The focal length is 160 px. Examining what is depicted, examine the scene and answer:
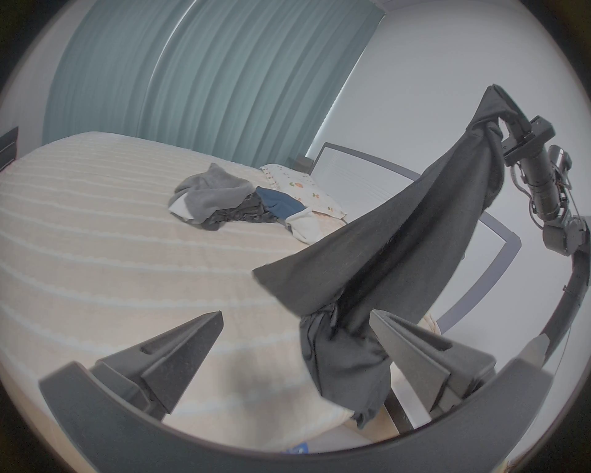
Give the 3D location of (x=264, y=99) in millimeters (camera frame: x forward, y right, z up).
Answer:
(1158, -271, 1239)

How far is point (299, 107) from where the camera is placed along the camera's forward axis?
1.309m

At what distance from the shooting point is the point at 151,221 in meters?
0.310

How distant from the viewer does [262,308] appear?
11.21 inches

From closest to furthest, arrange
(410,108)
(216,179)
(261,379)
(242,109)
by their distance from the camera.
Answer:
(261,379)
(216,179)
(410,108)
(242,109)

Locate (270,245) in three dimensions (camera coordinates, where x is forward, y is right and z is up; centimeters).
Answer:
(46.6, -7.3, -2.7)

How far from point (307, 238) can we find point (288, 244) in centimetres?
7.2

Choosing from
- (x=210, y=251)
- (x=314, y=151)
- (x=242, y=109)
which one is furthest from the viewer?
(x=314, y=151)

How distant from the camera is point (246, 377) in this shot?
6.79 inches

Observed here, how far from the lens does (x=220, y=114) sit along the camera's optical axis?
1122 mm

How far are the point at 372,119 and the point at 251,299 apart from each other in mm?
1261

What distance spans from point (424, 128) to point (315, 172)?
89.8 cm

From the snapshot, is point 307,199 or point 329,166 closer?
point 307,199

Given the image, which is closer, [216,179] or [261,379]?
[261,379]

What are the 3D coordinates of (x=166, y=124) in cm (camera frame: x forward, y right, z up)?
(98.5, -113.4, 98.8)

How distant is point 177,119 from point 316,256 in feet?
5.510

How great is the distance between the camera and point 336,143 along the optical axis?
1191mm

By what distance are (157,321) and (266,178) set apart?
1.072 meters

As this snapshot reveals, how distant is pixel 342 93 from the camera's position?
1219 millimetres

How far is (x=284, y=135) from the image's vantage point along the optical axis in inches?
57.48

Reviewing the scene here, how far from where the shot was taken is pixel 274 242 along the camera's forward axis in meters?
0.492

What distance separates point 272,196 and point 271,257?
0.812 feet

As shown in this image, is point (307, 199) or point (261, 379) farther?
point (307, 199)
